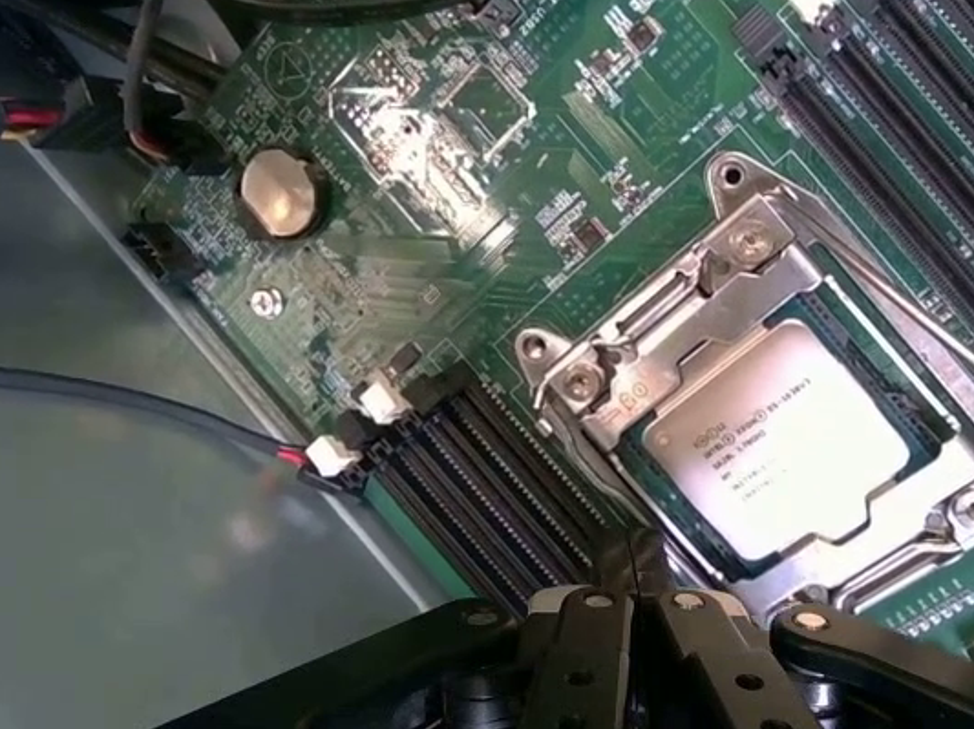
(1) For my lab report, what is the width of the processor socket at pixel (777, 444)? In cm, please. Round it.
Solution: Approx. 4 centimeters.
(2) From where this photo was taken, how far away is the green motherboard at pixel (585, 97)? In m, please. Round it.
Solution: Approx. 0.15 meters.
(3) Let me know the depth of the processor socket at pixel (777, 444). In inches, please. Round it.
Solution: Approx. 6 inches.
